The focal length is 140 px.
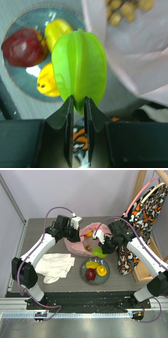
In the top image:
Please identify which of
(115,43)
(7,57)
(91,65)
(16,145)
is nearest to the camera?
(16,145)

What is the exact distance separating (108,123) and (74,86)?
9.0 centimetres

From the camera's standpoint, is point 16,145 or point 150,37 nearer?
point 16,145

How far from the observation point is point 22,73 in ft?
1.02

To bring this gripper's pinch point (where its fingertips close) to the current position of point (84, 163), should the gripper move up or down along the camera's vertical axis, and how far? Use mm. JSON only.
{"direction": "down", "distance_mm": 109}

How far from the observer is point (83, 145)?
26.4 cm

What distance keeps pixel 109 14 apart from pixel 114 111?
236 millimetres

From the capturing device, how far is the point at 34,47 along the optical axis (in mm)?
248

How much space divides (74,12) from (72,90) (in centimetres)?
23.5

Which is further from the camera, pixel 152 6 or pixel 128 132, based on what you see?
pixel 152 6

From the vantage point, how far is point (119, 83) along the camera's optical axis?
34.7 cm

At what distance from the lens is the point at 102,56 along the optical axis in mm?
136

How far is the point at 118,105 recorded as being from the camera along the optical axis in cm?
36.3

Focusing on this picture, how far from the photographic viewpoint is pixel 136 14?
0.30 metres

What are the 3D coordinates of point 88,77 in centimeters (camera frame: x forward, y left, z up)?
(13.2, -0.4, 0.6)

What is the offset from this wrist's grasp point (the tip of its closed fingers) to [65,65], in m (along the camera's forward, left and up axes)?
(-0.019, 0.014, 0.035)

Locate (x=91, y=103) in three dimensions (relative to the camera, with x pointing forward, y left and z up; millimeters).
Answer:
(120, -6, -17)

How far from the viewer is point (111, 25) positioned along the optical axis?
1.015ft

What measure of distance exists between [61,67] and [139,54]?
25.1cm

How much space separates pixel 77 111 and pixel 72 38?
7.2 cm

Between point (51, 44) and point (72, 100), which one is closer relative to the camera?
point (72, 100)

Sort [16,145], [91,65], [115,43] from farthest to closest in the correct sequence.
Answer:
1. [115,43]
2. [91,65]
3. [16,145]

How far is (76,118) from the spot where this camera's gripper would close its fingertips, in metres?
0.23

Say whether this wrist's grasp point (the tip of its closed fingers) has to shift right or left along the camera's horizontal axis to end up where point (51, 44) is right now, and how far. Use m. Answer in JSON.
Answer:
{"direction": "left", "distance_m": 0.060}

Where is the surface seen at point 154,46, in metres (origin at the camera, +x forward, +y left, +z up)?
(0.323, -0.168, 0.090)

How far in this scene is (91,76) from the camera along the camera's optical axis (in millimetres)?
134

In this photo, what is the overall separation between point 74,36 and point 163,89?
0.476 feet
